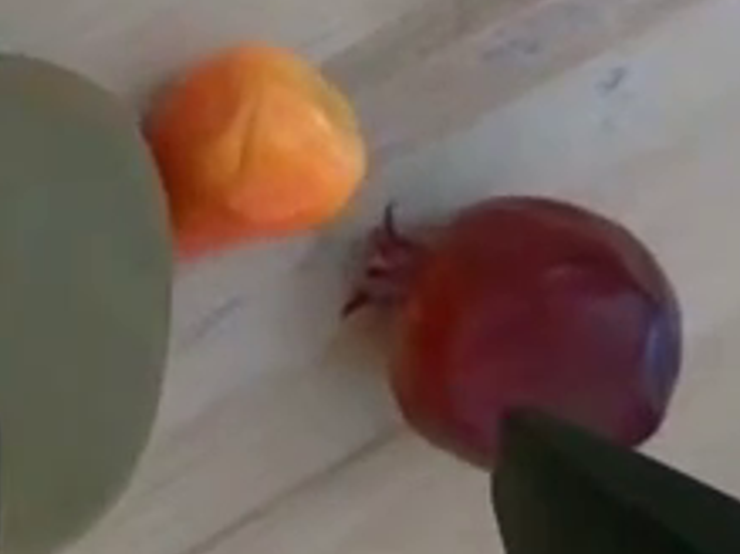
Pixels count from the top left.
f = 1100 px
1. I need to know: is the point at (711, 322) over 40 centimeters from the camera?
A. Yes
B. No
B
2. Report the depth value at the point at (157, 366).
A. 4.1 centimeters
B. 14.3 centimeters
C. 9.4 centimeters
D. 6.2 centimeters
B
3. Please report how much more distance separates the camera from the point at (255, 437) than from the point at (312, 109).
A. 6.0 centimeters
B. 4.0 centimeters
B
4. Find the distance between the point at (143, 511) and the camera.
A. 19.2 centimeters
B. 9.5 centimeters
A
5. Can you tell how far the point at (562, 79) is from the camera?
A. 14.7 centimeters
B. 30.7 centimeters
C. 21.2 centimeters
C
